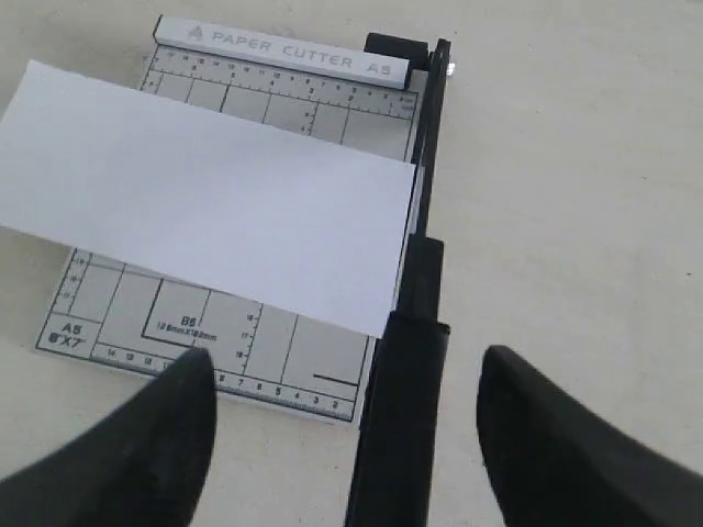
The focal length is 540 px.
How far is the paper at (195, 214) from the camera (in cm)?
33.6
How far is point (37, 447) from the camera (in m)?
0.30
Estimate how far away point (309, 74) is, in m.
0.34
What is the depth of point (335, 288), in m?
0.30
